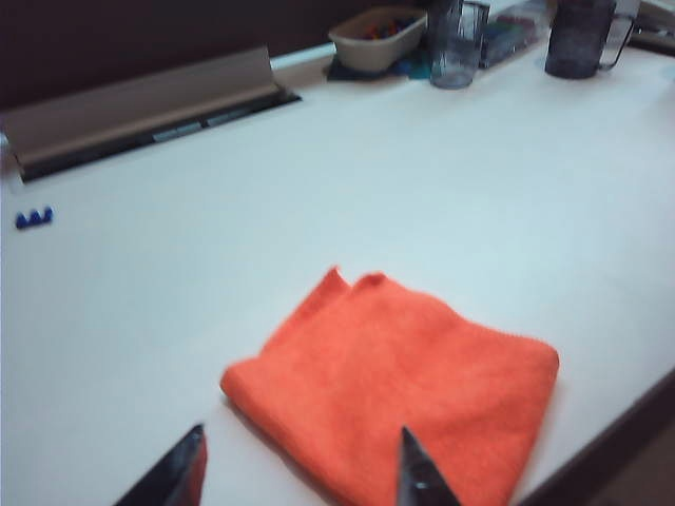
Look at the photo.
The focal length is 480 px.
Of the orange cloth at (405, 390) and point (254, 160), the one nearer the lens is the orange cloth at (405, 390).
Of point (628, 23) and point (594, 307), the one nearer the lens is point (594, 307).
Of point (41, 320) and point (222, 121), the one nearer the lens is point (41, 320).
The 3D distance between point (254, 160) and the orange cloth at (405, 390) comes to 358 millimetres.
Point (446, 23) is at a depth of 633 millimetres.
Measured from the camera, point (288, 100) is 684 millimetres away.
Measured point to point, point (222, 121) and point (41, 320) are 358 millimetres apart.
